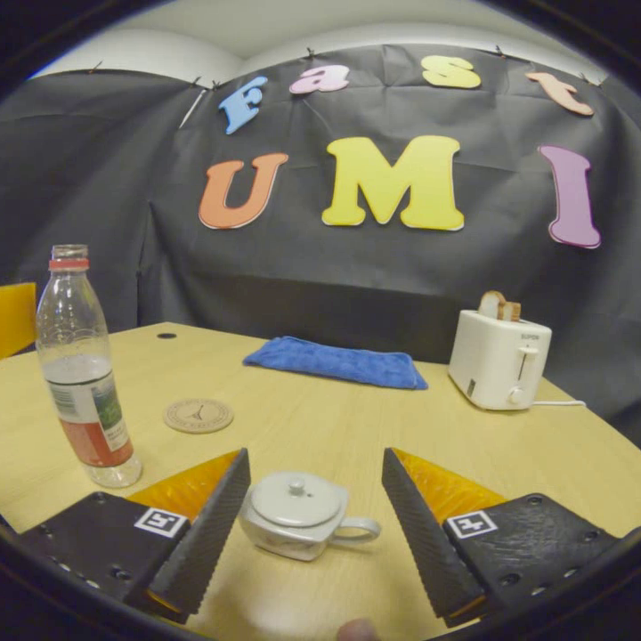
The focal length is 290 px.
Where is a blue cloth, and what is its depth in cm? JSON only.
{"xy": [336, 361], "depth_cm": 59.0}
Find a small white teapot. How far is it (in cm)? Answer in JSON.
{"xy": [296, 513], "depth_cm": 13.0}
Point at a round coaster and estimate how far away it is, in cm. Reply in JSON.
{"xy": [199, 416], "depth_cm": 34.2}
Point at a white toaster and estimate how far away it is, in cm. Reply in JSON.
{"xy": [498, 359], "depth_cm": 39.5}
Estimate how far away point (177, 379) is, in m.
0.46
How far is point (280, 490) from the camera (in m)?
0.14
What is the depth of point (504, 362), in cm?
39.0
